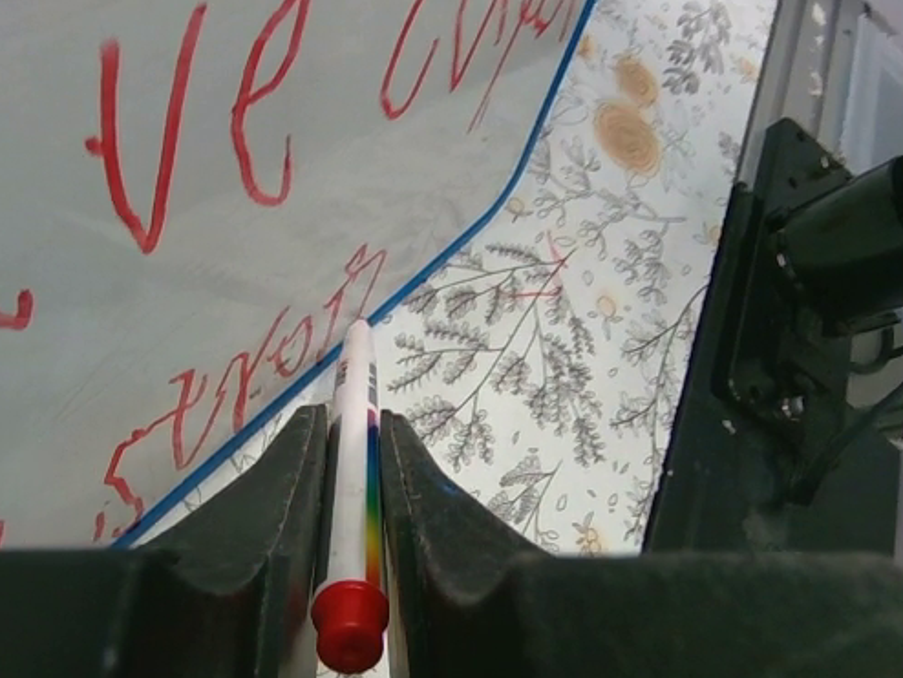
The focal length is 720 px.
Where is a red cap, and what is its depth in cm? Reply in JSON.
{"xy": [351, 611], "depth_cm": 9.1}
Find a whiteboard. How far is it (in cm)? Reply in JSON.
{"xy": [128, 141], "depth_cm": 10.2}
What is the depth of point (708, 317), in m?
0.314
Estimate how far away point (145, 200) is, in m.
0.113
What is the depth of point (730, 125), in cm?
37.7
